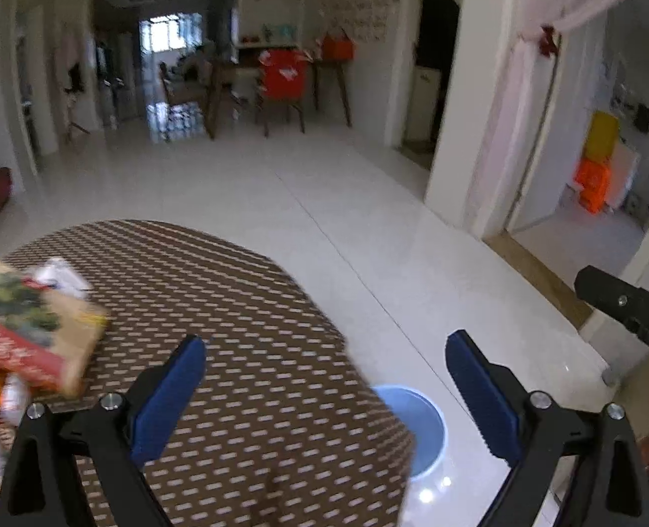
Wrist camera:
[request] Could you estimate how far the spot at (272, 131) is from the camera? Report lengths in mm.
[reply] Roughly 2954mm.
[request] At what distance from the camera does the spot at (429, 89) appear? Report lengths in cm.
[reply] Roughly 269.6cm.
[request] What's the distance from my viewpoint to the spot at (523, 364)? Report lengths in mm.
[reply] Roughly 1062mm.
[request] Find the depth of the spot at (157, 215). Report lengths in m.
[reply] Roughly 1.693m.
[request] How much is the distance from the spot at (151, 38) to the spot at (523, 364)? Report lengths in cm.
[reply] Roughly 599.7cm.
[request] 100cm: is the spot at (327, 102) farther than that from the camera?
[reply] Yep.
